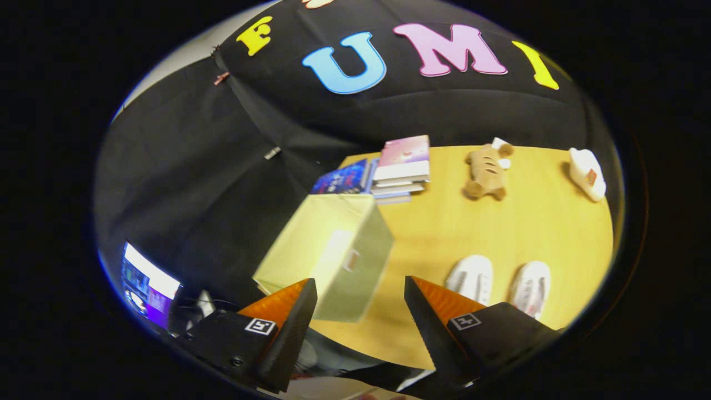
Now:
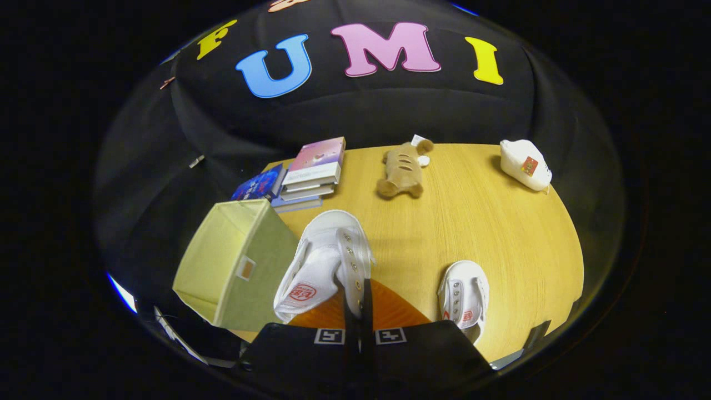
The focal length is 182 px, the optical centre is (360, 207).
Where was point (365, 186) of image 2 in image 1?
[451, 185]
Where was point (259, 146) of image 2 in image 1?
[336, 140]
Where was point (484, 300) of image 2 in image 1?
[545, 296]
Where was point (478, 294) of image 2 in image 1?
[542, 291]
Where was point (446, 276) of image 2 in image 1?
[520, 274]
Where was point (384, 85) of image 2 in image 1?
[458, 86]
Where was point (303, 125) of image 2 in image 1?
[384, 121]
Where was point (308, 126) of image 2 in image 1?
[389, 123]
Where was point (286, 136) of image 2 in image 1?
[365, 131]
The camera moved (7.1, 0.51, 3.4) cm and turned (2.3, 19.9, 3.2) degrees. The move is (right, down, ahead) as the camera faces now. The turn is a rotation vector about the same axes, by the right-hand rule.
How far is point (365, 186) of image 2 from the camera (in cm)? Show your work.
Same point in image 1: (451, 185)
Lens distortion: too large to triangulate
Estimated depth ≈ 52.8 cm
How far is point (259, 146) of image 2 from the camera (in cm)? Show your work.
Same point in image 1: (336, 140)
Lens distortion: too large to triangulate
Estimated depth ≈ 77.3 cm
